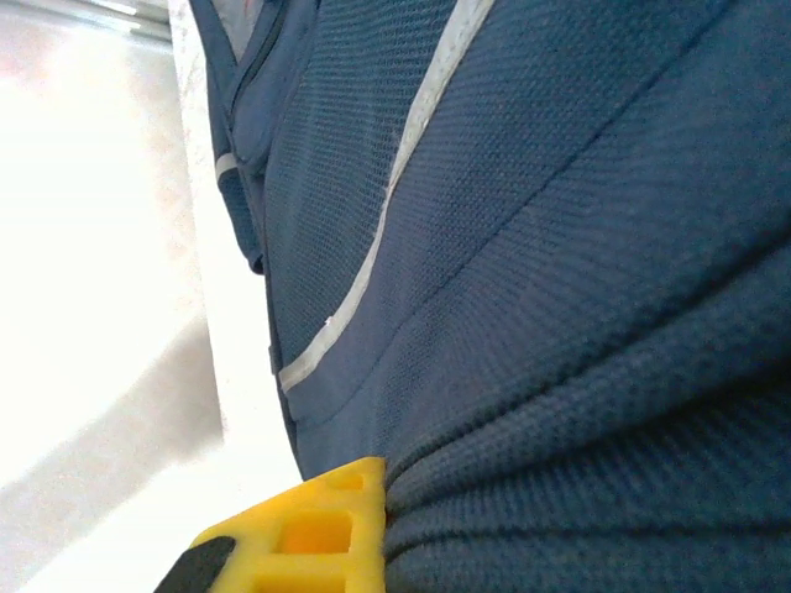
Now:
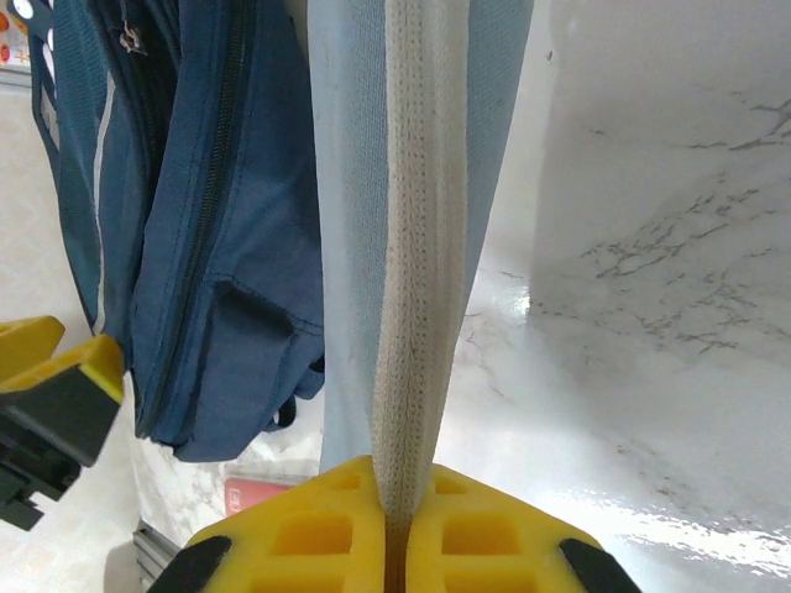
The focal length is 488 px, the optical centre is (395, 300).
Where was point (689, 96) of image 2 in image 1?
out of view
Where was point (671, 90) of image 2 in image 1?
out of view
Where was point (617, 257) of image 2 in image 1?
out of view
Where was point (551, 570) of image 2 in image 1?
on the gripper
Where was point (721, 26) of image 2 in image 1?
out of view
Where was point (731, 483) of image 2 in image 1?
out of view
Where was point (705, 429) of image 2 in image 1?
out of view
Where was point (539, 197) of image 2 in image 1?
out of view
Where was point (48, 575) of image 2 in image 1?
out of view
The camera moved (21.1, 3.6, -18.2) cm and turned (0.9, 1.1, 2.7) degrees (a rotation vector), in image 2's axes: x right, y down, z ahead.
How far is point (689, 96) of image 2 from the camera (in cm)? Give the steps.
Match in image 1: out of view, so can't triangulate
Depth ≈ 12.6 cm
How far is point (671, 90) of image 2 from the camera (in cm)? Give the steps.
Match in image 1: out of view, so can't triangulate
Depth ≈ 12.9 cm
